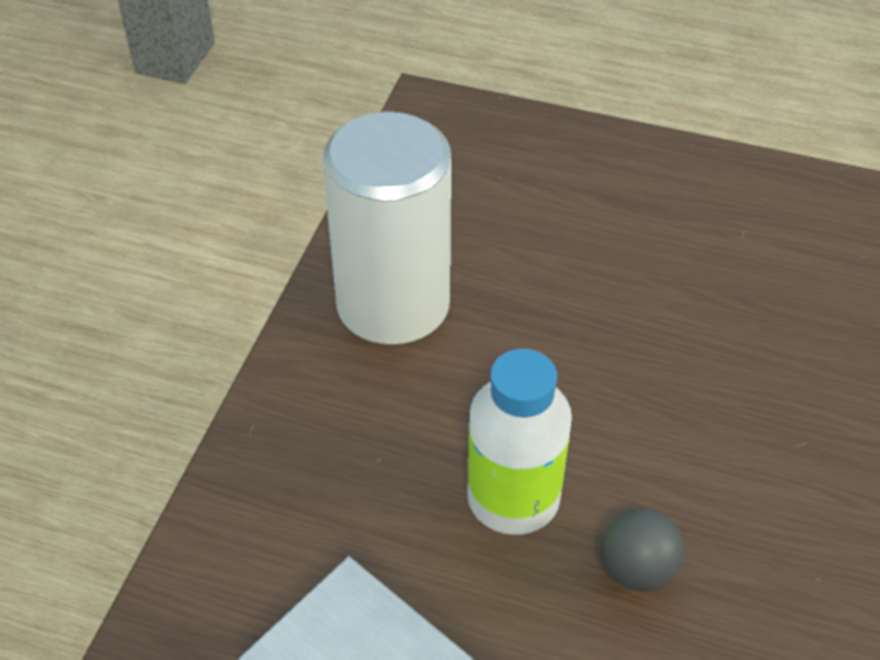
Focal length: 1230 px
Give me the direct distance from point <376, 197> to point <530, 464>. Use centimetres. 15.3
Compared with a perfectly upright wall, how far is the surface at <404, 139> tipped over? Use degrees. 90
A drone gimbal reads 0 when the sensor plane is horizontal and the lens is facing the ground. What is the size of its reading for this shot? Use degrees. 40
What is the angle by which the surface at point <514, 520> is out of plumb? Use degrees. 1
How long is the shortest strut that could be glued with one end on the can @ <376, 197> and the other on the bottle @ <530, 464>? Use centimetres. 8.9
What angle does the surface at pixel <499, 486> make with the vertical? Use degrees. 0
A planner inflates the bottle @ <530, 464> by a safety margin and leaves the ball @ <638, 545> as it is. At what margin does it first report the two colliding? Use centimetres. 3.1
